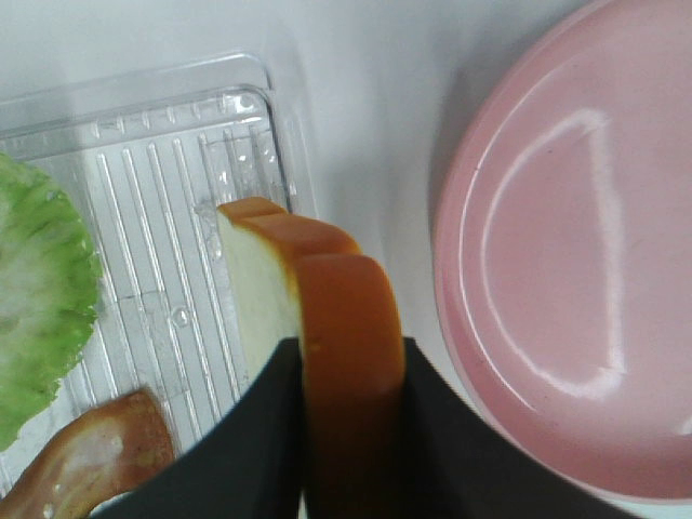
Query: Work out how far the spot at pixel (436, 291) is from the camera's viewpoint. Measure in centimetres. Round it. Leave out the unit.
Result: 22
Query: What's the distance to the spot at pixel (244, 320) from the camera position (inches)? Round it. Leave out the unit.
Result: 9
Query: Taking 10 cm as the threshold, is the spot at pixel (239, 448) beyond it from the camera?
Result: nope
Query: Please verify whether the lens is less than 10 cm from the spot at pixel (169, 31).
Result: nope
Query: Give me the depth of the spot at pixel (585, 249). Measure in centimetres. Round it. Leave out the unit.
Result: 23
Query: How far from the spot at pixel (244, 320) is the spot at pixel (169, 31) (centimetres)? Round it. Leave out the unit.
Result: 12
